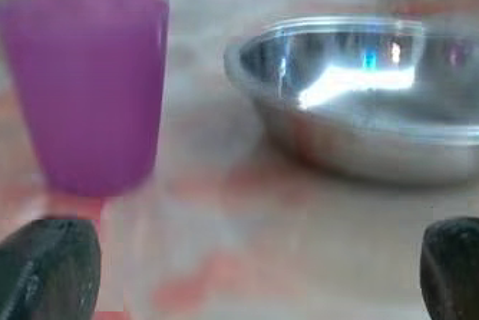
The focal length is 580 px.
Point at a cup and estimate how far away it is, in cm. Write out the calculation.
Position in the image: (83, 83)
Edges: (16, 92), (162, 92)
Size in the image = 162 − 16 = 146 px
True size ≈ 6.3 cm
Depth = focal length × true size ÷ size in the image = 580 × 6.3 ÷ 146 = 25.0 cm
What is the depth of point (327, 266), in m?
0.230
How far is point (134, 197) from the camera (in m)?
0.274
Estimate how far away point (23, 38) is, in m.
0.227
